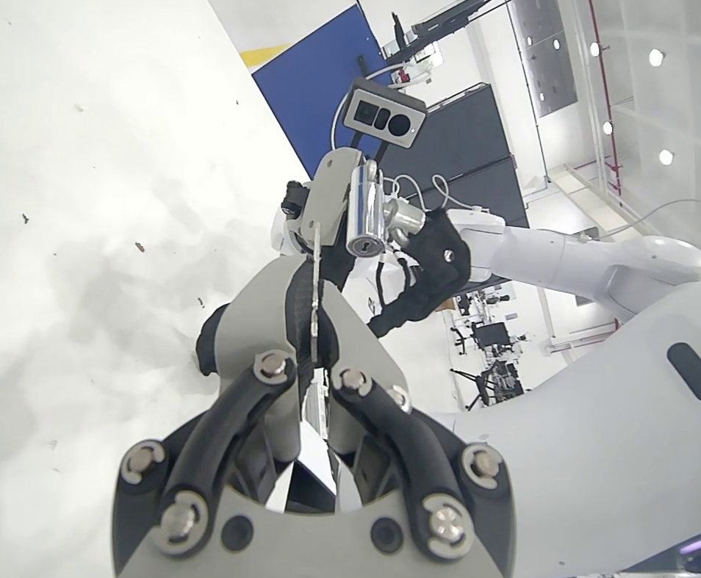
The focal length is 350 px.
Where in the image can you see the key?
(317, 261)

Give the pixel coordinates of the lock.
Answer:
(361,208)

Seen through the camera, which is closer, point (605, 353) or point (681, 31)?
point (605, 353)

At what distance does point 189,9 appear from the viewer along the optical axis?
525 mm

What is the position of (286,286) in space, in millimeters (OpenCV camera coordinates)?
(-21, -1, 115)

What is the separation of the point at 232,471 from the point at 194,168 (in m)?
0.424

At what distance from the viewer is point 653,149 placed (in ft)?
16.997

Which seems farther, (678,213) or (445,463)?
(678,213)

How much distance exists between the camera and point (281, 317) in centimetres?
10.5

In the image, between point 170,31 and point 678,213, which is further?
point 678,213

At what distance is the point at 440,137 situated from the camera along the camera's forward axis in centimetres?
366.5

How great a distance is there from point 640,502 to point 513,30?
22.440 feet

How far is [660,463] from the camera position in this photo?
0.335 metres

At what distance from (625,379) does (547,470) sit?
0.130 meters

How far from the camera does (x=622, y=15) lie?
183.19 inches

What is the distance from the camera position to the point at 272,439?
0.089 metres

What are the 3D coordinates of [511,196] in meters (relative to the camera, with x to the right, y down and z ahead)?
(1.701, -0.983, 3.866)

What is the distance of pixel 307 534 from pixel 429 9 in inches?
287.99

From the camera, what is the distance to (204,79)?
50.1 centimetres
